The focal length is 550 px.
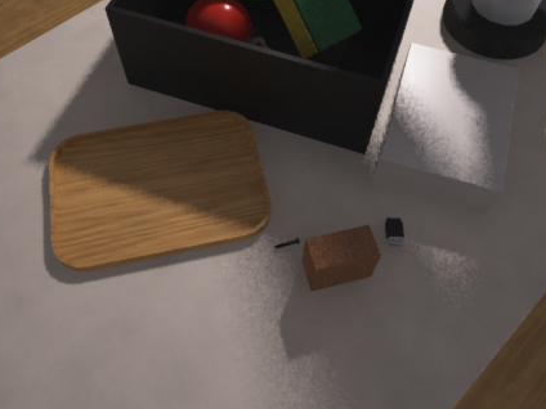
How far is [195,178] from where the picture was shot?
0.605 meters

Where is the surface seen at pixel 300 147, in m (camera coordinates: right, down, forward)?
(0.032, -0.066, 0.631)

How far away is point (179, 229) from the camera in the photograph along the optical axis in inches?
22.68

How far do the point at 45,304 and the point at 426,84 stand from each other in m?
0.462

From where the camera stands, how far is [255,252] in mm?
569

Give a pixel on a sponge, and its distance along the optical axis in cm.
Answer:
(312,3), 56.3 cm

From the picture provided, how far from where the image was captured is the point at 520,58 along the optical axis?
702 mm

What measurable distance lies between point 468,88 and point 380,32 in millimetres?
159

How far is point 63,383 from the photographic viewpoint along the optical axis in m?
0.506

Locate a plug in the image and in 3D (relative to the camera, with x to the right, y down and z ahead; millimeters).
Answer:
(394, 230), at (126, 27, 574)

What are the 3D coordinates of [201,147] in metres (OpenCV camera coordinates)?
(-0.081, -0.065, 0.624)

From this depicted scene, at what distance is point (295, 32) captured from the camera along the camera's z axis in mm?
582

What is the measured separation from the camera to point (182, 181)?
1.977ft

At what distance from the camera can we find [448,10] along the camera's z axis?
703 mm

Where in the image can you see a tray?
[156,190]

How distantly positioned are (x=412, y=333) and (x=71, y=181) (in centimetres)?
38.8

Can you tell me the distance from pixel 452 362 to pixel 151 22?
0.444 metres
